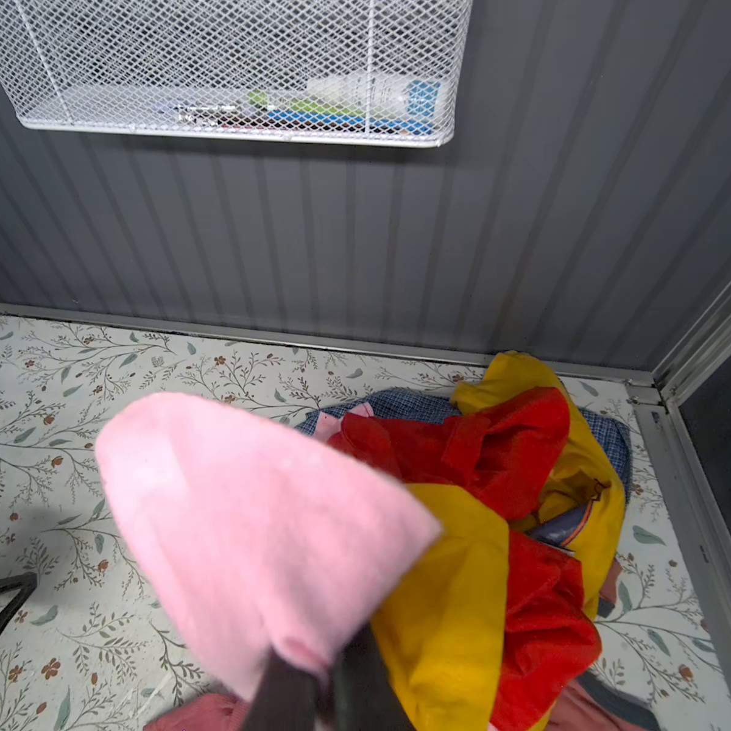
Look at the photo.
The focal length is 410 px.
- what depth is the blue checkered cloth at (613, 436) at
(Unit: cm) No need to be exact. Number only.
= 51
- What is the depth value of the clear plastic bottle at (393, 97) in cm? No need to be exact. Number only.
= 32
